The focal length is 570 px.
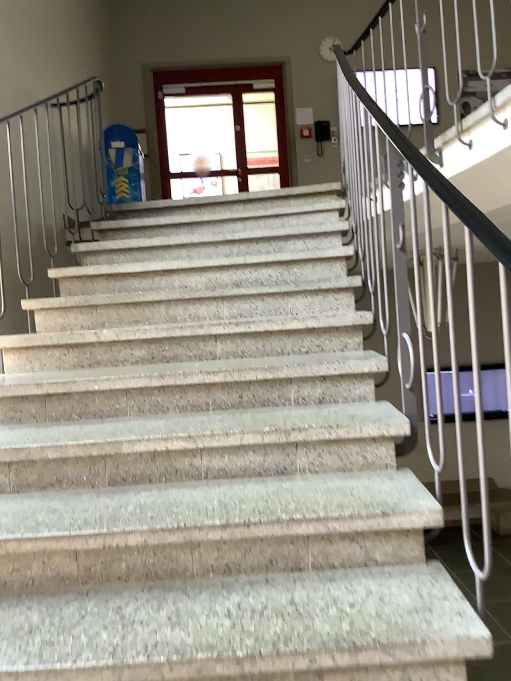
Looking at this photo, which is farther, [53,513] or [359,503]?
[53,513]

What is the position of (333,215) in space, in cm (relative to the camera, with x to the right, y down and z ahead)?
(47, -71, 339)

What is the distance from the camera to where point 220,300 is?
2674mm

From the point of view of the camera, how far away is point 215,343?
2.40m

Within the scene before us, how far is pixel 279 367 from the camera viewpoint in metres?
2.21

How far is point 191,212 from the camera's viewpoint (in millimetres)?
3648

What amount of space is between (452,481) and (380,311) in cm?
84

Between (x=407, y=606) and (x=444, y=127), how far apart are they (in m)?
2.23

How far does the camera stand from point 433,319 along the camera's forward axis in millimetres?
1518

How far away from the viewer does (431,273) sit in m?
1.52

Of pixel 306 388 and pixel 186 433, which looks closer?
pixel 186 433

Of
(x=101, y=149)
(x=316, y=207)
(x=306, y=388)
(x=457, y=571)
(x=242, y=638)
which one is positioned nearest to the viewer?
(x=242, y=638)

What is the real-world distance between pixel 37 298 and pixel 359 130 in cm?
185

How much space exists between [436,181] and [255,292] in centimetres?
165

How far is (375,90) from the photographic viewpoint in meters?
3.32

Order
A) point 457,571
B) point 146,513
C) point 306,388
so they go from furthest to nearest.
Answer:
point 306,388 → point 146,513 → point 457,571

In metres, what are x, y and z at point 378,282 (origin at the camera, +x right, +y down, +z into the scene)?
(0.47, -0.19, 2.15)

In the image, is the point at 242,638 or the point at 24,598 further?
the point at 24,598

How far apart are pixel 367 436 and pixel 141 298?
1443 mm

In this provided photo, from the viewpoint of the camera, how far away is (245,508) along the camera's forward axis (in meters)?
1.56

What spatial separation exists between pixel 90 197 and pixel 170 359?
86.9 inches

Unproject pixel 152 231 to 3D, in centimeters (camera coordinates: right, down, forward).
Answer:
(-64, -63, 352)

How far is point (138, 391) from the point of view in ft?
6.95
